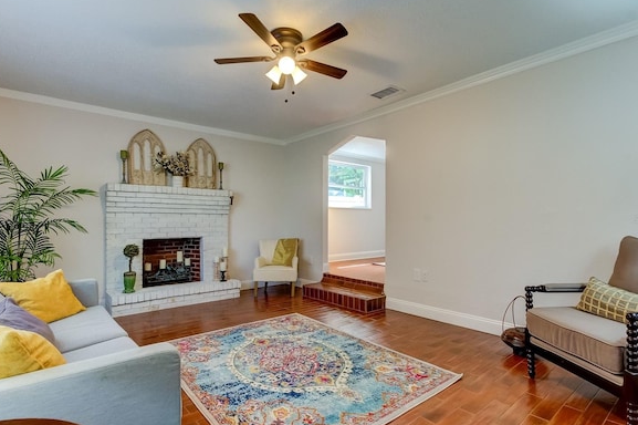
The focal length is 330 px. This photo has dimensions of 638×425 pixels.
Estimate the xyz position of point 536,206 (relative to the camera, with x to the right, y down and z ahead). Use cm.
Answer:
(203, -5, 308)

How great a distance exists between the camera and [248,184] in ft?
19.2

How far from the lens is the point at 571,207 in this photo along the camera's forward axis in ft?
9.42

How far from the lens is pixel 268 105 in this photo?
4300 mm

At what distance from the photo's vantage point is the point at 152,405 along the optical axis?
1320 millimetres

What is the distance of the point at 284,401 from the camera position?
6.87 ft

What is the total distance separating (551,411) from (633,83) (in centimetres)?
253

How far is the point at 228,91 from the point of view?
381cm

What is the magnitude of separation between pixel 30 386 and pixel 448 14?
10.0 feet

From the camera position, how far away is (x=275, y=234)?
244 inches

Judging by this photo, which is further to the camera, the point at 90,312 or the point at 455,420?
the point at 90,312

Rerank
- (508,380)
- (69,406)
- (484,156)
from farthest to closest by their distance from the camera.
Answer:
(484,156) > (508,380) > (69,406)

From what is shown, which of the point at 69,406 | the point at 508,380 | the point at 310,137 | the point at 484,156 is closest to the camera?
the point at 69,406

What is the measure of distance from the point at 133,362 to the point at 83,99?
4076mm

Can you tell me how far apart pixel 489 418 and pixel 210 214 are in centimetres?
450

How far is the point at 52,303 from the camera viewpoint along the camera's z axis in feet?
8.21

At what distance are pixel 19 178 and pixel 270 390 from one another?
12.8 feet

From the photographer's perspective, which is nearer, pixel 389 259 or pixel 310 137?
pixel 389 259

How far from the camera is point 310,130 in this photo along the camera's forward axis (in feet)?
18.2

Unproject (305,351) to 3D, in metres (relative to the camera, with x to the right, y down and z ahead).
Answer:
(-0.12, 1.23, 2.89)

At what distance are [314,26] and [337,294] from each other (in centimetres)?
326

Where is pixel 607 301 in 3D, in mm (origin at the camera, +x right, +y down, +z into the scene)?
(1947, 602, 2209)

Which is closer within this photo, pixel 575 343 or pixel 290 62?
pixel 575 343
